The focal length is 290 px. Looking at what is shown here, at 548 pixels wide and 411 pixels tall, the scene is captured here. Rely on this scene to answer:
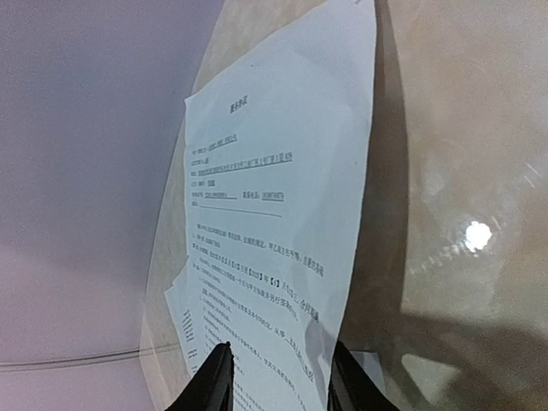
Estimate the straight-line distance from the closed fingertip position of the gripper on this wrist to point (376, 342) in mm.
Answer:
37

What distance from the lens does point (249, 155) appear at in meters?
0.166

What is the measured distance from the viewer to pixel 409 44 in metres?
0.081

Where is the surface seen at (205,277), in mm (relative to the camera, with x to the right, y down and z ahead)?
(-57, 60, 232)

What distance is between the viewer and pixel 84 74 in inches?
8.66

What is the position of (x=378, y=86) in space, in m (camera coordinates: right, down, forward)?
(0.037, -0.042, 0.094)

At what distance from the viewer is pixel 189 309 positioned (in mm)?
276

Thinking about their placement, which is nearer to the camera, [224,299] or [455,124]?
[455,124]

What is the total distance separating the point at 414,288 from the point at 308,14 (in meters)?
0.128

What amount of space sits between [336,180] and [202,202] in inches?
5.68

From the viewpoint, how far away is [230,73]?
0.187 metres

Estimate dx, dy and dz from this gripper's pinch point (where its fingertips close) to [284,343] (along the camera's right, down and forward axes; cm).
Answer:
(0.4, 2.0, 4.9)

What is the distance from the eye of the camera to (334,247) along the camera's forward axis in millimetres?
111

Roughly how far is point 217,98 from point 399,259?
17.3cm

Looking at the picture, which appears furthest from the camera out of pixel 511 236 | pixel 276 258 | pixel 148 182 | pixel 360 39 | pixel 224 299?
pixel 148 182

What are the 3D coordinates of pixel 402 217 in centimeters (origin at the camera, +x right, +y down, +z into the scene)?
(4.2, 0.4, 9.0)

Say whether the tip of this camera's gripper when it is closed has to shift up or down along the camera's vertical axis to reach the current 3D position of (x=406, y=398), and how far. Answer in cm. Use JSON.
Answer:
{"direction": "down", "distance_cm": 1.9}

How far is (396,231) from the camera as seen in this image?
9.2 cm

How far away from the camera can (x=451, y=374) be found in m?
0.071

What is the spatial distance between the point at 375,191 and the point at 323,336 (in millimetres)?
66

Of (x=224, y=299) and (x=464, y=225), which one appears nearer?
(x=464, y=225)

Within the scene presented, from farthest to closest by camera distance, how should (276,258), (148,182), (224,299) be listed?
(148,182), (224,299), (276,258)

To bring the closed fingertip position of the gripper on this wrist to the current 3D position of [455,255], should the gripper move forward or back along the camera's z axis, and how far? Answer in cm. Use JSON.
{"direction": "back", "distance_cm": 1.9}

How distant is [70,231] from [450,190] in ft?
1.504

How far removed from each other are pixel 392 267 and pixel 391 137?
4.4cm

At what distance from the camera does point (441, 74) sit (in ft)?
0.243
